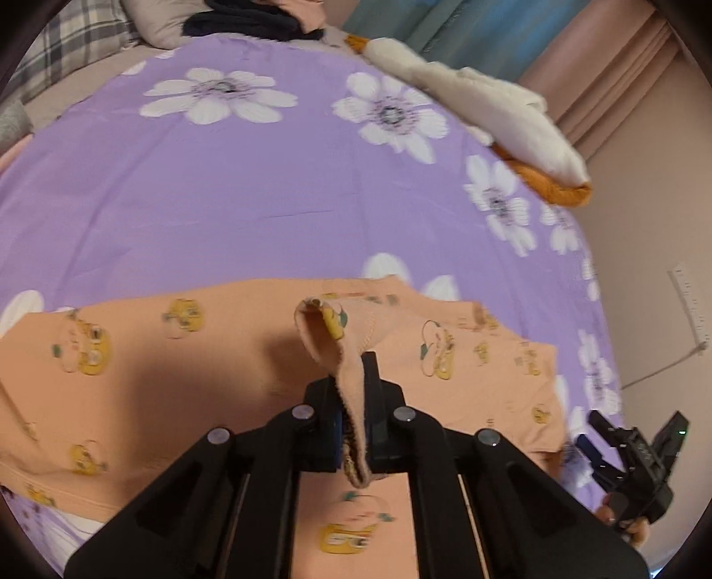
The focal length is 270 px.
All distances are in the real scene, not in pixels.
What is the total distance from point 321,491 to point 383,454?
94mm

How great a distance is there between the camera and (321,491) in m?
0.12

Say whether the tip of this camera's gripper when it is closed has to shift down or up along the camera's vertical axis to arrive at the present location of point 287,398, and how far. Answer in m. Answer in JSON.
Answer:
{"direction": "down", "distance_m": 0.026}

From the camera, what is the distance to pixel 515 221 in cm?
54.0

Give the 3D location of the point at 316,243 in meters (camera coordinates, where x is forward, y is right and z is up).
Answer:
(0.226, -0.034, 0.041)

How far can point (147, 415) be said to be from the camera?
0.333 ft

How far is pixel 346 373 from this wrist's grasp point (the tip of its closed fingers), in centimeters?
4.1

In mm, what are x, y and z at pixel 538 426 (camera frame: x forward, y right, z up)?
(233, 207, -153)

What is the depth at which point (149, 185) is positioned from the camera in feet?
0.56

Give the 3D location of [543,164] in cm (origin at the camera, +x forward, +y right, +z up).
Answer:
(54.1, 49.5, 33.9)

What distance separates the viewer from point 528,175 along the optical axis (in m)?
0.57

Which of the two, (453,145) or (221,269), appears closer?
(221,269)

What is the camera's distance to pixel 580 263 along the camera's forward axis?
64.7cm

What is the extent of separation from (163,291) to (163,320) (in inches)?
0.98

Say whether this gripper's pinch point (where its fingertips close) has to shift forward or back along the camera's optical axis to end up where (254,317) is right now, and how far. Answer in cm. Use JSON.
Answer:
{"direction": "forward", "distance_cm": 3.1}

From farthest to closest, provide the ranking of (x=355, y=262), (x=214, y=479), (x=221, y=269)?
(x=355, y=262) → (x=221, y=269) → (x=214, y=479)

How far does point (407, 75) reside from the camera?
59.2 cm

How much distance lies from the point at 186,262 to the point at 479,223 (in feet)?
1.38

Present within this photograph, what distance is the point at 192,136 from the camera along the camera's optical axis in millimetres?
220

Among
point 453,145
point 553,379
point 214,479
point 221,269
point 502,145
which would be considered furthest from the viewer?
point 502,145

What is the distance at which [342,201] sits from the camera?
273 millimetres

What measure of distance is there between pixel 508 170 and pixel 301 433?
0.70 metres

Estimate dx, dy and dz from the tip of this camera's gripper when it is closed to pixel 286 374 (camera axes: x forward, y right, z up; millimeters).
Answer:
(22, -41, -14)

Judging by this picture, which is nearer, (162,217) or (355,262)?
(162,217)

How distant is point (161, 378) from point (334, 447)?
4.37 inches

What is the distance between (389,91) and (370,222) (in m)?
0.37
